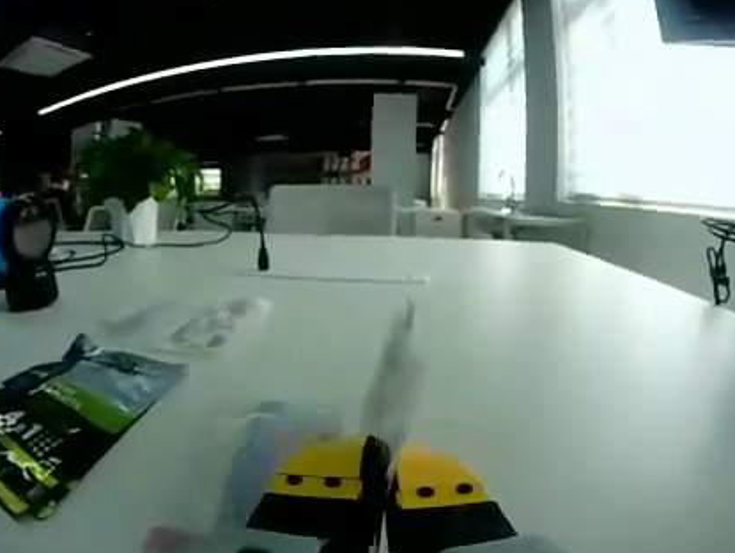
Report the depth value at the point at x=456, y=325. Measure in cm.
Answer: It's about 35.3 cm away.
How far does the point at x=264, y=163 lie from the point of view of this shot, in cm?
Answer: Roughly 507.7 cm.
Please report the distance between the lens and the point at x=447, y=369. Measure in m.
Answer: That's 0.260 m.
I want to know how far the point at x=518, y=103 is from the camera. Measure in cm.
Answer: Estimated at 270.3 cm.
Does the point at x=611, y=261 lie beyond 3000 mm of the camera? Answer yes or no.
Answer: no
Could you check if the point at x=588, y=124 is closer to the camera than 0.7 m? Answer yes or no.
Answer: no
